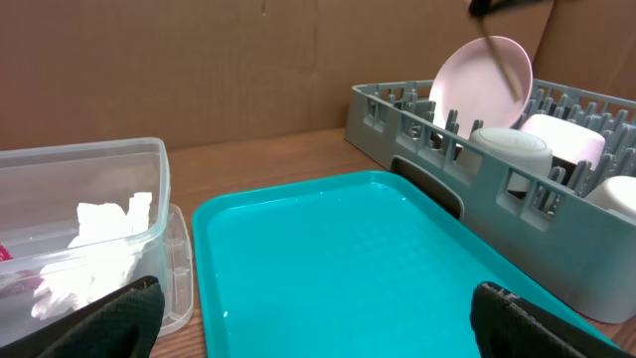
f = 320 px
Operator: In a straight line, how far is the smaller white dish at pixel (x=515, y=145) from the fingertips? Measure in inches. No need to be exact. Return JSON.
Robot: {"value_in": 16}
